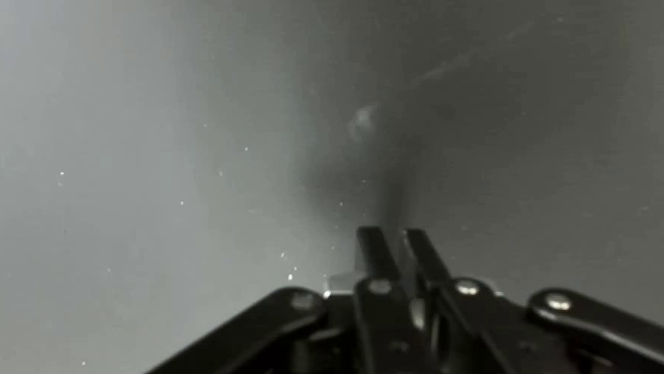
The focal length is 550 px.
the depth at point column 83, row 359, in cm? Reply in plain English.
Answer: The camera sees point column 83, row 359 at a depth of 24.4 cm.
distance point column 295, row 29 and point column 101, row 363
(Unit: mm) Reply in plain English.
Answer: The segment joining point column 295, row 29 and point column 101, row 363 has a length of 171 mm.
